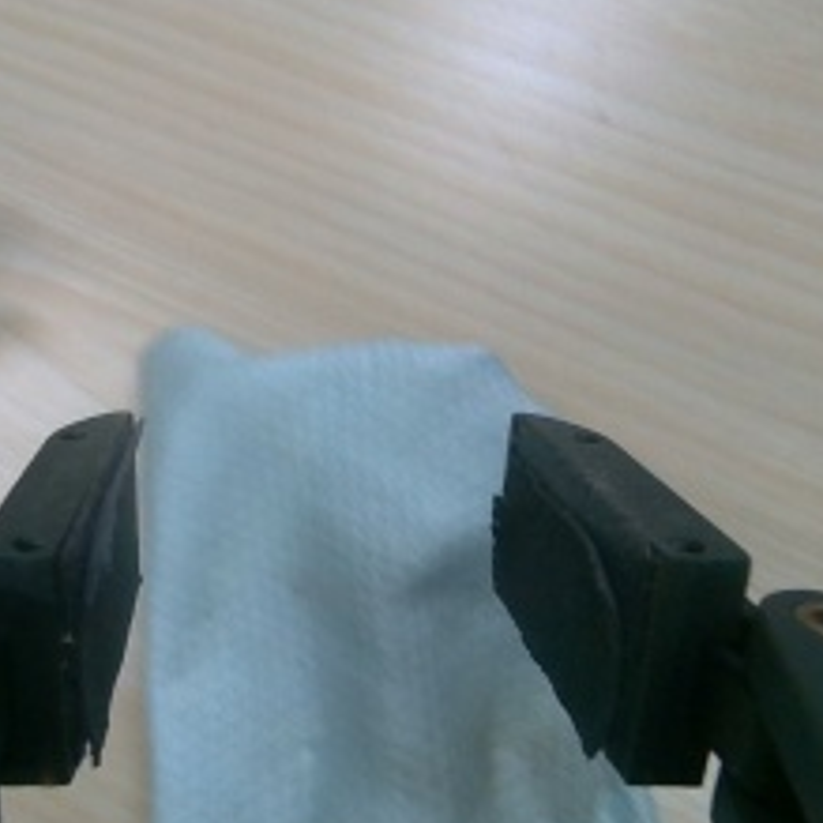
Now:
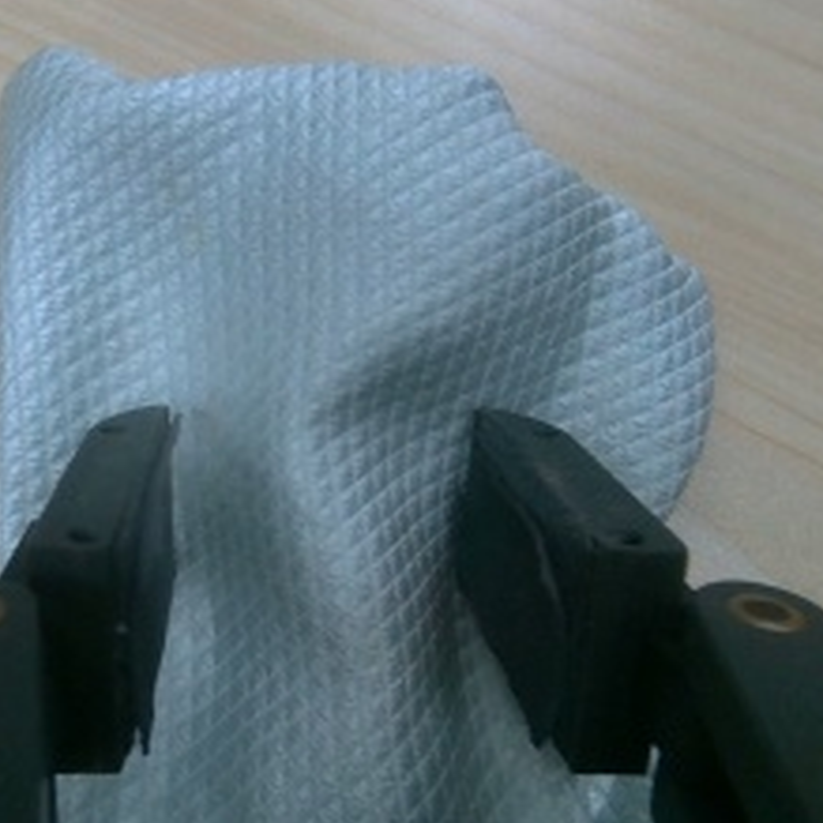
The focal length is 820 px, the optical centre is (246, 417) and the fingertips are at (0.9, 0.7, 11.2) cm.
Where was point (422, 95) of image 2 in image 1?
[448, 364]
